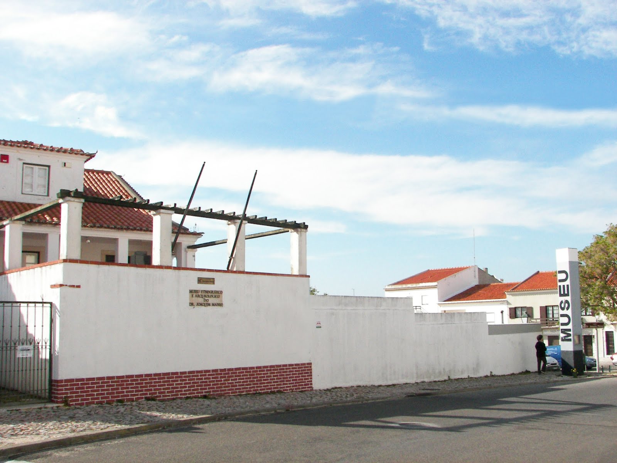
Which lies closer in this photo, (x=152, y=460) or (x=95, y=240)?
(x=152, y=460)

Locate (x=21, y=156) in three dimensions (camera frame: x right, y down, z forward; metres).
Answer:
(-10.13, -2.63, 21.62)

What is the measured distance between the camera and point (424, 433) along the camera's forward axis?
10.1 m

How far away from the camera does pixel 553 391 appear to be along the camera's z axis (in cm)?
1753

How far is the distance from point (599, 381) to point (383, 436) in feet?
48.8

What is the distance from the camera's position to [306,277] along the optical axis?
17641mm

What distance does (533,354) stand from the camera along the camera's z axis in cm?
2638

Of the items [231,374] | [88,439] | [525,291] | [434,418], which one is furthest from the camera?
[525,291]

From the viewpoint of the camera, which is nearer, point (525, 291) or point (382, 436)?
point (382, 436)

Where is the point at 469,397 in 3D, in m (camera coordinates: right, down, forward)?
(4.27, 4.40, 16.28)

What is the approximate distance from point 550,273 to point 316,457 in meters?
53.3

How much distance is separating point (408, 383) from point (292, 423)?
9.38 meters

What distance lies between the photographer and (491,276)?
65.1m

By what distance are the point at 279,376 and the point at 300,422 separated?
503cm

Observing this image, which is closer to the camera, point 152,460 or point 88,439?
point 152,460

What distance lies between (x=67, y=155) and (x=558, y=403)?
18.2 metres

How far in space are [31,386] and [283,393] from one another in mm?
6159

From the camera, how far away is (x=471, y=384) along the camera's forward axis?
20.2 metres

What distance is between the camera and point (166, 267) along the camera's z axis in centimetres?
1459

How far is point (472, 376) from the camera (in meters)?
22.9

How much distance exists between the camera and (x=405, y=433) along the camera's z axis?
10.2 metres

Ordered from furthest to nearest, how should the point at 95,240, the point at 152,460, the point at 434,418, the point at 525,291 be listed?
the point at 525,291
the point at 95,240
the point at 434,418
the point at 152,460

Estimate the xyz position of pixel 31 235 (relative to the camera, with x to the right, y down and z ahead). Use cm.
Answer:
(-949, 14, 2106)
